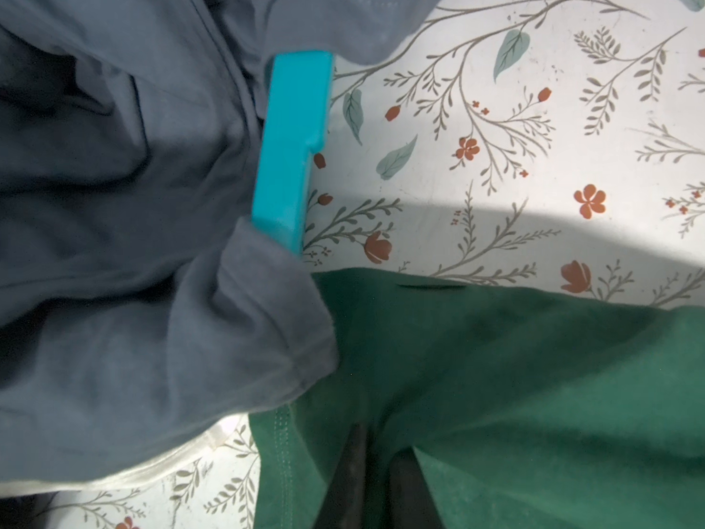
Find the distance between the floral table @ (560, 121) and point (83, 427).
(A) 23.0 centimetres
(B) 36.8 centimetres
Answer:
A
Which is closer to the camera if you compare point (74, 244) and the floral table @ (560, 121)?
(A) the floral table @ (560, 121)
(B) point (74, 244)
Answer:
B
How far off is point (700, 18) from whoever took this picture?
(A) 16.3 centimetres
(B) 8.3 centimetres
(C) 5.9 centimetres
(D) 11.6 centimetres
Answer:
A
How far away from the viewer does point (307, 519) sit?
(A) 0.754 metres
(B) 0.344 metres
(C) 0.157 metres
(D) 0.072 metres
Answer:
C
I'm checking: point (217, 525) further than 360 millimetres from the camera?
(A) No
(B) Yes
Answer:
A
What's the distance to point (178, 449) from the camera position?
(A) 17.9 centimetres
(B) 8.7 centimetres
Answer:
A
